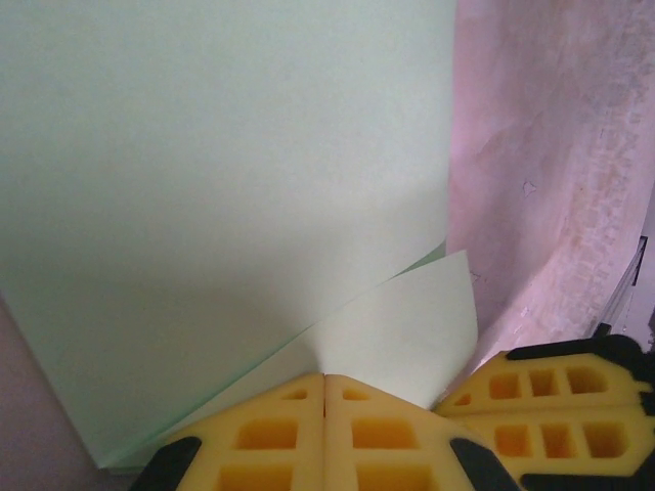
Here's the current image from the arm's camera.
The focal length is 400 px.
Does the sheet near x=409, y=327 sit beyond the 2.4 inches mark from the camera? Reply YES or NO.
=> YES.
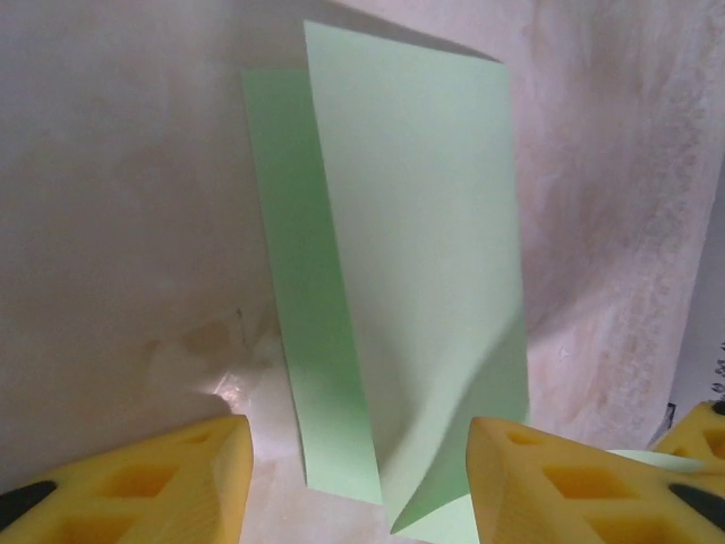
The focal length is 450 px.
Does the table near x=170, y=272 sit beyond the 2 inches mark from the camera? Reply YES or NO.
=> YES.
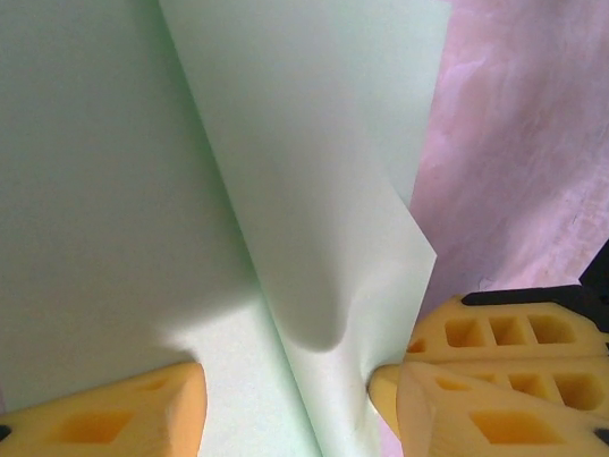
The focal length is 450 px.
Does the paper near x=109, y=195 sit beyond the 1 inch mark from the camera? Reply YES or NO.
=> YES.
